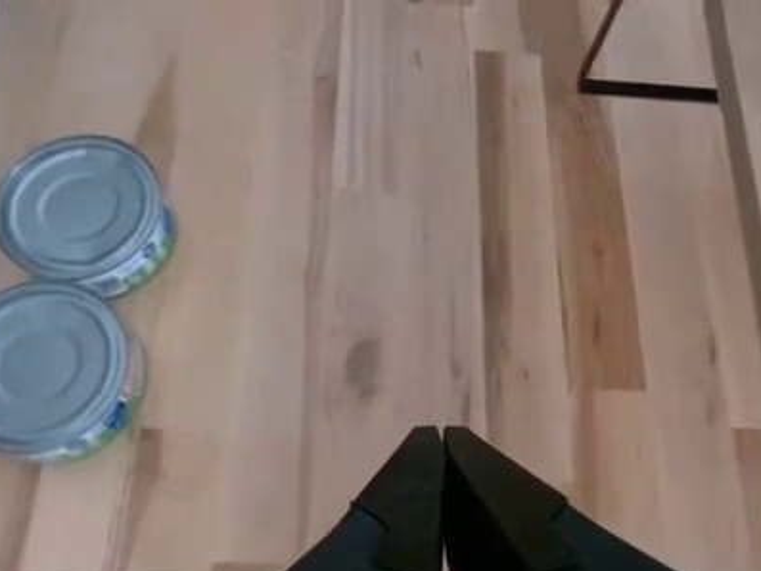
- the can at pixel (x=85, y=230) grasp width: 0.082 m
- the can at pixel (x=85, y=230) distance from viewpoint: 0.316 m
